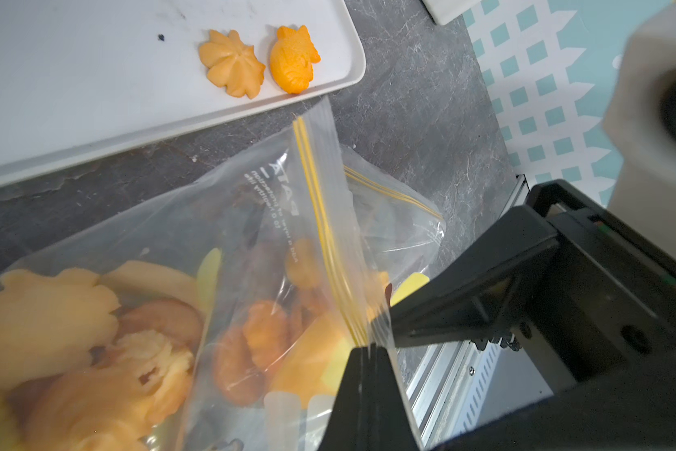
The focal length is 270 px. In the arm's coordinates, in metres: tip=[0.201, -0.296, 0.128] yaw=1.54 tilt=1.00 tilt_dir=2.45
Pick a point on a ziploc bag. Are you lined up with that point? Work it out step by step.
Ziploc bag: pixel (90, 329)
Spot straight below the gripper: (366, 363)
Offset right in the image ≈ -0.071 m
Offset up in the image ≈ 0.010 m
Image right, in the arm's axes = (cos(yaw), sin(yaw)) = (cos(1.54), sin(1.54)) = (0.031, 1.000)
Image up, in the arm's axes = (-sin(yaw), cos(yaw)) = (-1.000, 0.031)
Move = offset right × image right + offset up × image up = -0.071 × (0.031, 1.000) + 0.010 × (-1.000, 0.031) = (-0.012, -0.071) m
Target = tip + move = (0.201, -0.296) + (-0.012, -0.071) = (0.189, -0.367) m
Length of the move = √((-0.012)² + (-0.071)²) = 0.072 m
Lined up (within 0.02 m)? 0.072 ≥ 0.02, so no
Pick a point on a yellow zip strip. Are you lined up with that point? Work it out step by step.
Yellow zip strip: pixel (363, 180)
Spot straight below the gripper: (366, 363)
Offset right in the image ≈ 0.099 m
Offset up in the image ≈ 0.119 m
Image right, in the arm's axes = (cos(yaw), sin(yaw)) = (cos(1.54), sin(1.54)) = (0.031, 1.000)
Image up, in the arm's axes = (-sin(yaw), cos(yaw)) = (-1.000, 0.031)
Move = offset right × image right + offset up × image up = 0.099 × (0.031, 1.000) + 0.119 × (-1.000, 0.031) = (-0.116, 0.103) m
Target = tip + move = (0.201, -0.296) + (-0.116, 0.103) = (0.085, -0.193) m
Length of the move = √((-0.116)² + 0.103²) = 0.155 m
Lined up (within 0.02 m)? 0.155 ≥ 0.02, so no
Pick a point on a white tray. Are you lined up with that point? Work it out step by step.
White tray: pixel (84, 90)
Spot straight below the gripper: (366, 363)
Offset right in the image ≈ -0.094 m
Offset up in the image ≈ 0.115 m
Image right, in the arm's axes = (cos(yaw), sin(yaw)) = (cos(1.54), sin(1.54)) = (0.031, 1.000)
Image up, in the arm's axes = (-sin(yaw), cos(yaw)) = (-1.000, 0.031)
Move = offset right × image right + offset up × image up = -0.094 × (0.031, 1.000) + 0.115 × (-1.000, 0.031) = (-0.118, -0.090) m
Target = tip + move = (0.201, -0.296) + (-0.118, -0.090) = (0.083, -0.386) m
Length of the move = √((-0.118)² + (-0.090)²) = 0.148 m
Lined up (within 0.02 m)? 0.148 ≥ 0.02, so no
